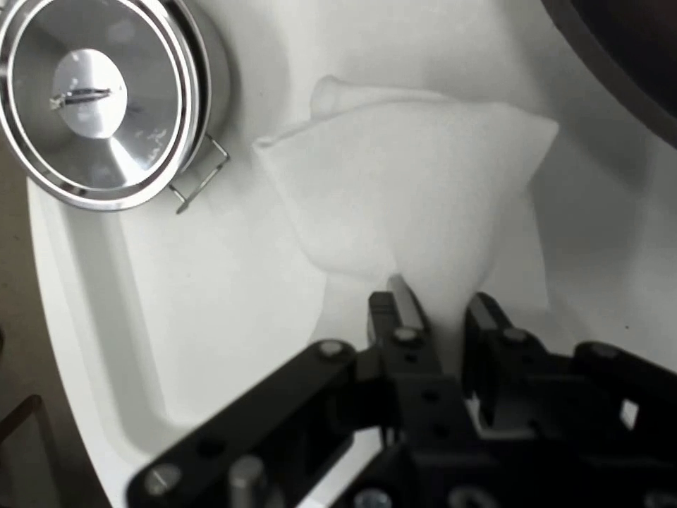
Give me the direct distance from the spot at pixel [106, 259] to the lidded pot near [99, 106]. (in centimetres) Digits only.
9.6
what depth is the lidded pot near [99, 106] at
(in centimetres) Digits only.
22.7
Depth reading at the spot at pixel [133, 114] (centimetres)? Digits only.
22.5
What is the distance between the camera and the spot at pixel [321, 254] (centimetres)? Digits only.
16.7
How far is the spot at pixel [538, 70] from me, looking through this camera (centimetres)? Digits only.
21.5
